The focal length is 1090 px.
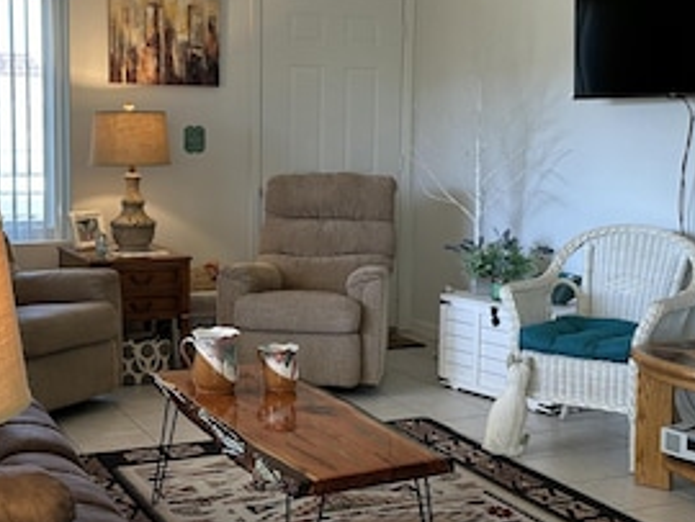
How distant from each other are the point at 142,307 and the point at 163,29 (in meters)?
1.60

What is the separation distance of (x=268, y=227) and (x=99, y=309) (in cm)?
123

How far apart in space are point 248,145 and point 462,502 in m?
2.99

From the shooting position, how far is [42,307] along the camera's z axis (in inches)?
186

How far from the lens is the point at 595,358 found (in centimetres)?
437

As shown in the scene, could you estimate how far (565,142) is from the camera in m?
5.43

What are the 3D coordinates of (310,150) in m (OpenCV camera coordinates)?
(-0.22, -0.66, 6.44)

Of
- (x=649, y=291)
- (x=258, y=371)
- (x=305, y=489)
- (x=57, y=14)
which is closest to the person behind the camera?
(x=305, y=489)

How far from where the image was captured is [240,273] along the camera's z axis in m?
5.30

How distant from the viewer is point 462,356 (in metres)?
5.29

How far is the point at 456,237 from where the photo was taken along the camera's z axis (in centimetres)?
633

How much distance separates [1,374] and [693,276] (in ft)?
11.8

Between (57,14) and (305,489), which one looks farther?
(57,14)

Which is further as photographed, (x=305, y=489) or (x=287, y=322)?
(x=287, y=322)

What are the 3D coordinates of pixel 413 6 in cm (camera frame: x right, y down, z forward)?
(40, -156, 660)

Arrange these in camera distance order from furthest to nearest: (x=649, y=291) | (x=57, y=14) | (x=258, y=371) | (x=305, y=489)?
(x=57, y=14)
(x=649, y=291)
(x=258, y=371)
(x=305, y=489)

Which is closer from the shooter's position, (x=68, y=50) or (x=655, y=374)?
(x=655, y=374)

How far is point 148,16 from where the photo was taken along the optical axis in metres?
5.88

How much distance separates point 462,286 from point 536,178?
35.2 inches

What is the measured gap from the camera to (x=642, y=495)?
397 centimetres

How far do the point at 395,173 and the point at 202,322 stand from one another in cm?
157

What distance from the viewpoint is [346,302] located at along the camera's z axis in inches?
204

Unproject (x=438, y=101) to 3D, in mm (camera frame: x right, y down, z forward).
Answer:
(540, -947, 6427)
